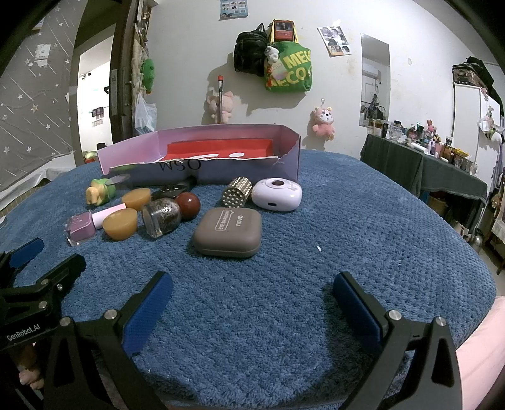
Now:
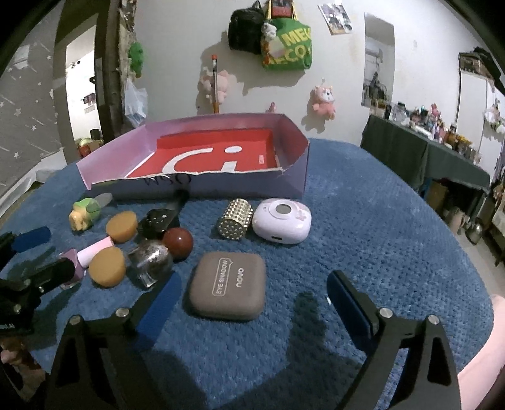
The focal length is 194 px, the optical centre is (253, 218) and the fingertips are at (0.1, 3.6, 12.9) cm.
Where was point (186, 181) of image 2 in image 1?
[196, 167]
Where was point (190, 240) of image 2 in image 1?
[198, 203]
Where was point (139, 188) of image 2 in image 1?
[153, 175]
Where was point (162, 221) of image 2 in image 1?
[174, 191]
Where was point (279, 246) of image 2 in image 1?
[274, 213]
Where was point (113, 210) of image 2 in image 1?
[128, 188]
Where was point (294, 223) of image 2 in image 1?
[287, 192]
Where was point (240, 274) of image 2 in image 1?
[240, 219]
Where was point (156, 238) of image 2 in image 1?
[169, 198]
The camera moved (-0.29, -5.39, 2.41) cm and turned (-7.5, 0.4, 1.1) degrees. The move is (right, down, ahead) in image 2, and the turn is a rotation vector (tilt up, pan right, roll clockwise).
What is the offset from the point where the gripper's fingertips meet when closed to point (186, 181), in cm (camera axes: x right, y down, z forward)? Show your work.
Same point in image 1: (196, 167)
Lens distortion: small
Without the rotation = (196, 167) rotated by (7.5, -0.4, -1.1) degrees = (191, 140)
Shift in y = 140 − 181 = -41 px
Pixels from centre = 140 − 218 = -78 px
Depth = (focal length × move down − pixels from centre × move ahead) / shift = (194 × (-5.39) − (-78) × 2.41) / (-41) = (-1045.66 − (-187.98)) / (-41) = -857.68 / (-41) = 20.9 cm
Right of the camera ≈ -7.6 cm
Down from the camera ≈ -4.2 cm
Offset = (right, down, depth) − fingertips = (-7.6, -4.2, 20.9) − (0.1, 3.6, 12.9) = (-7.7, -7.8, 8.0) cm
Would closing now pinch that exact spot? no
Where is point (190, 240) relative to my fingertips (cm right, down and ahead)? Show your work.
Same point in image 1: (198, 203)
Lens distortion: small
Without the rotation = (198, 203) rotated by (7.5, -0.4, -1.1) degrees = (195, 178)
Shift in y = 178 − 240 = -62 px
Pixels from centre = 178 − 218 = -40 px
Depth = (focal length × move down − pixels from centre × move ahead) / shift = (194 × (-5.39) − (-40) × 2.41) / (-62) = (-1045.66 − (-96.4)) / (-62) = -949.26 / (-62) = 15.3 cm
Right of the camera ≈ -5.2 cm
Down from the camera ≈ 1.8 cm
Offset = (right, down, depth) − fingertips = (-5.2, 1.8, 15.3) − (0.1, 3.6, 12.9) = (-5.3, -1.8, 2.4) cm
Would closing now pinch that exact spot? no
